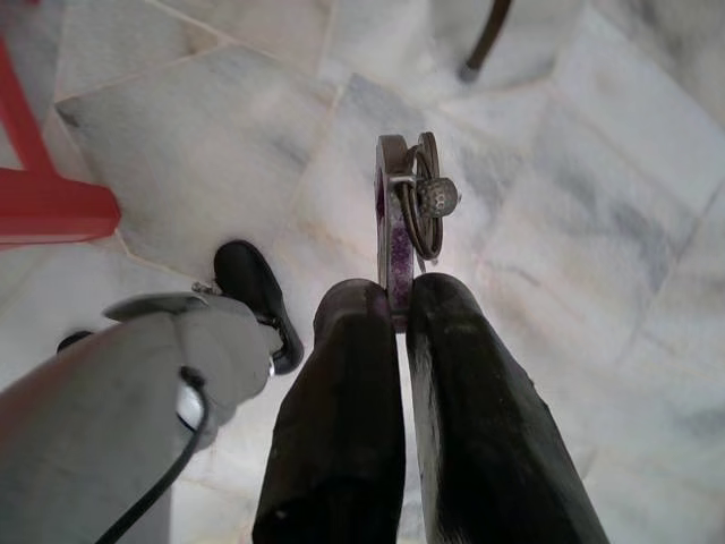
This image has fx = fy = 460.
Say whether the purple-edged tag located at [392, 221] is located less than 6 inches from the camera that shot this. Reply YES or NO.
YES
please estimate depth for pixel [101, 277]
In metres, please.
Somewhere near 0.603 metres.
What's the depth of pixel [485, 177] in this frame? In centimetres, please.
63.9 centimetres.
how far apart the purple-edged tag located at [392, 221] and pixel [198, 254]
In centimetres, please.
Estimated: 56.4 centimetres.
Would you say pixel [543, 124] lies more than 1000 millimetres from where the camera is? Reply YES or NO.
NO
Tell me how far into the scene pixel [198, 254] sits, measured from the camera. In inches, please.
The camera is 24.2 inches from pixel [198, 254].
